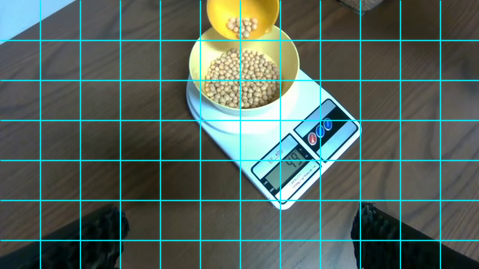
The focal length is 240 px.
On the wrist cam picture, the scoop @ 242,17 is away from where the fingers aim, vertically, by 0.071 metres up.
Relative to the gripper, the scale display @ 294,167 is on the right.
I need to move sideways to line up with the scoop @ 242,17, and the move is 0.002 metres right.
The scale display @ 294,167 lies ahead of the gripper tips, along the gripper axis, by 0.170 metres.
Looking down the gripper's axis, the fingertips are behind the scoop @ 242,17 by 0.186 metres.
